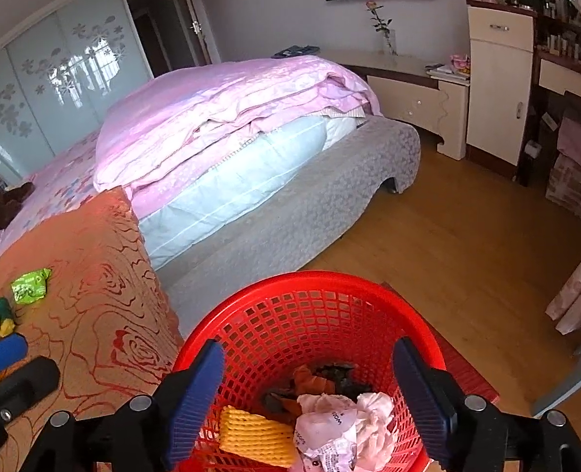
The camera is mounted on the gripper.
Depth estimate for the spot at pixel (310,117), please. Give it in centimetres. 88.1 centimetres.
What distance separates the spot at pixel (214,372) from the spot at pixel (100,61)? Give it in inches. 151.7 inches.
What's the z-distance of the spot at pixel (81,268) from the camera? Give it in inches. 10.7 inches.
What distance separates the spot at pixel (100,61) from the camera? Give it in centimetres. 251.7 centimetres.
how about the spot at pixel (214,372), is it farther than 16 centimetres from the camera No.
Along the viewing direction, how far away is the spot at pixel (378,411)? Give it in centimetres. 24.1 centimetres.
